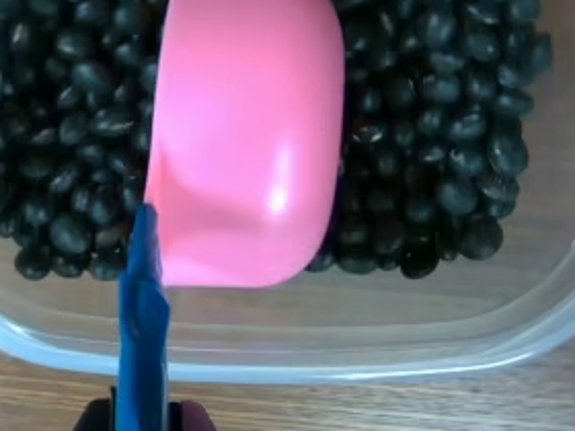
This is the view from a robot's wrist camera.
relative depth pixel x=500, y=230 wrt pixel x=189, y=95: 5 cm.
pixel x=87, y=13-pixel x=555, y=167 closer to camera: Pixel x=87, y=13.
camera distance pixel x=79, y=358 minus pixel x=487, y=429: -11 cm.
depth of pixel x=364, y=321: 24 cm.
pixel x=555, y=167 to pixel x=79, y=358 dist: 16 cm.
